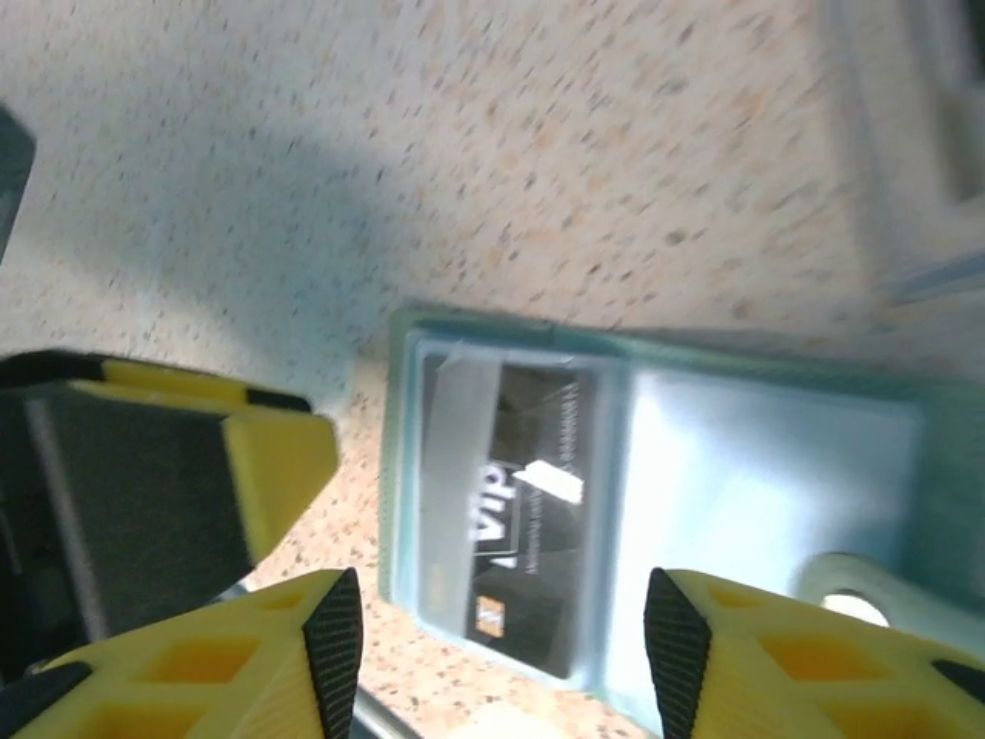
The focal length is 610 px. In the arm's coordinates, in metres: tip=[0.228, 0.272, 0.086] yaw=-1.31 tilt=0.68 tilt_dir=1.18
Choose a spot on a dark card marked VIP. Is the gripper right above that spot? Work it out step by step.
Dark card marked VIP: pixel (524, 493)
Spot straight below the gripper: (651, 497)
Error right in the picture: about -0.035 m
Error up in the picture: about -0.003 m
Picture right, in the arm's axes = (cos(yaw), sin(yaw)) = (cos(-1.31), sin(-1.31)) = (0.258, -0.966)
Picture up, in the arm's axes = (-sin(yaw), cos(yaw)) = (0.966, 0.258)
Move = error right * picture right + error up * picture up = -0.035 * (0.258, -0.966) + (-0.003) * (0.966, 0.258) = (-0.012, 0.033) m
Goal = tip + move = (0.228, 0.272) + (-0.012, 0.033) = (0.216, 0.305) m
Length of the move = sqrt((-0.012)^2 + 0.033^2) = 0.035 m
Lined up (within 0.02 m)? 0.035 >= 0.02, so no
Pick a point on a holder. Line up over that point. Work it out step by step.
Holder: pixel (770, 464)
Spot straight below the gripper: (651, 497)
Error right in the picture: about 0.027 m
Error up in the picture: about 0.010 m
Picture right, in the arm's axes = (cos(yaw), sin(yaw)) = (cos(-1.31), sin(-1.31)) = (0.258, -0.966)
Picture up, in the arm's axes = (-sin(yaw), cos(yaw)) = (0.966, 0.258)
Move = error right * picture right + error up * picture up = 0.027 * (0.258, -0.966) + 0.010 * (0.966, 0.258) = (0.017, -0.024) m
Goal = tip + move = (0.228, 0.272) + (0.017, -0.024) = (0.245, 0.248) m
Length of the move = sqrt(0.017^2 + (-0.024)^2) = 0.029 m
Lined up before moving (within 0.02 m)? 0.029 >= 0.02, so no
